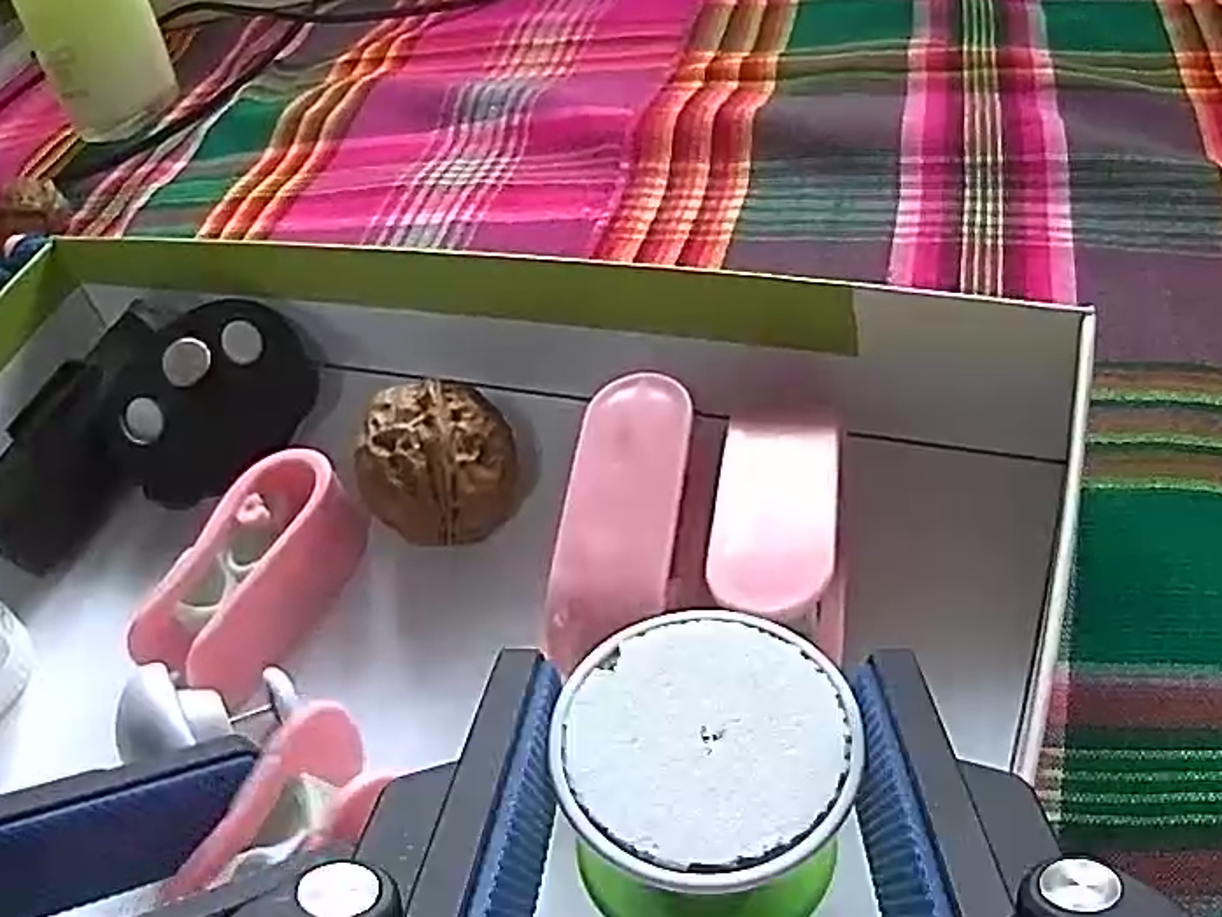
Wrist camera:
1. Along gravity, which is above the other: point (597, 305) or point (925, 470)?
It's point (597, 305).
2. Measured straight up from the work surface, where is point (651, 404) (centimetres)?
It's 2.6 cm up.
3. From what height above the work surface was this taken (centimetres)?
It's 14.4 cm up.
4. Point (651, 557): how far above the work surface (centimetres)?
Its height is 2.2 cm.
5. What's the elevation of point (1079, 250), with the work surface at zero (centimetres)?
Its height is 0.0 cm.
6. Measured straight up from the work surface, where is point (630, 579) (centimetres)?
It's 2.2 cm up.
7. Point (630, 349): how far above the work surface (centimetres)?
Its height is 1.8 cm.
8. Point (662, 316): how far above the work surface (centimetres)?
It's 2.6 cm up.
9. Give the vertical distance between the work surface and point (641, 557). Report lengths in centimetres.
Its height is 2.2 cm.
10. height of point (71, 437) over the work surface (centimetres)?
Its height is 1.9 cm.
